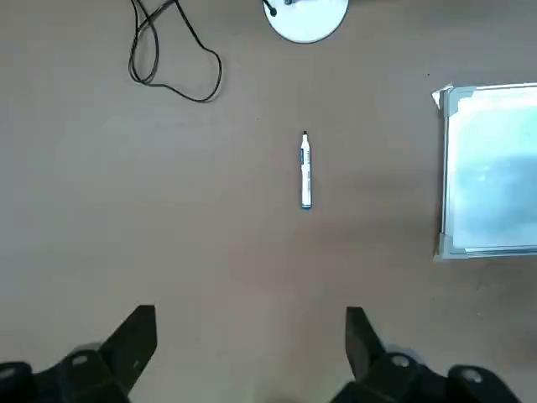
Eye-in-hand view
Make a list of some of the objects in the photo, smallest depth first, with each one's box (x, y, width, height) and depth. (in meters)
1. white round base: [263, 0, 86, 44]; 0.535 m
2. black cable: [128, 0, 94, 103]; 0.553 m
3. white marker pen: [300, 131, 12, 78]; 0.567 m

